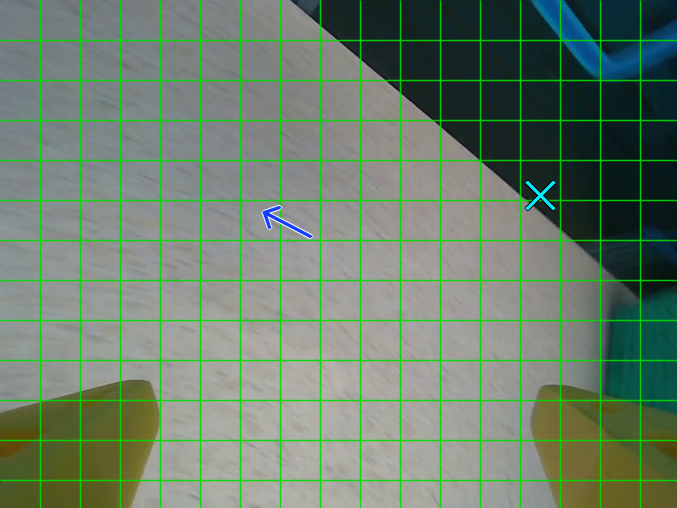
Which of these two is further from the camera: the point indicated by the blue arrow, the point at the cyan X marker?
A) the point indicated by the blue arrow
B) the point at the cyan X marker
B)

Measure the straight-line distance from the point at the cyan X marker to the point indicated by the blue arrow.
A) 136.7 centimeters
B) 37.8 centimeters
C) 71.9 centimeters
B)

